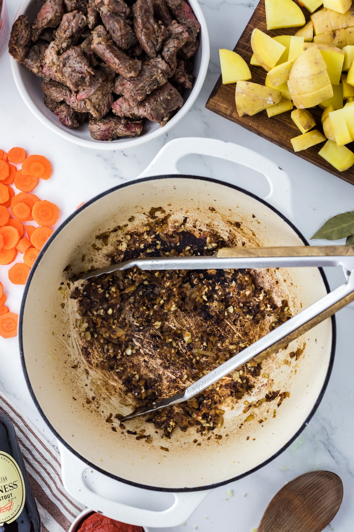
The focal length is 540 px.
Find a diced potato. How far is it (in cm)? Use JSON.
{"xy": [254, 98], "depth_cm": 51.1}
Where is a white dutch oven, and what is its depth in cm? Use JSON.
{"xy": [62, 351], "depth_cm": 54.5}
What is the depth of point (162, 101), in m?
0.497
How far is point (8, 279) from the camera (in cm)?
58.0
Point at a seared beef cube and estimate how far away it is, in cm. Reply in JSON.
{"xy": [152, 105], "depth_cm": 49.4}
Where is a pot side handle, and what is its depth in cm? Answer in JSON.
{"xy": [229, 155], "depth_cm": 46.3}
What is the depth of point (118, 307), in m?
0.570
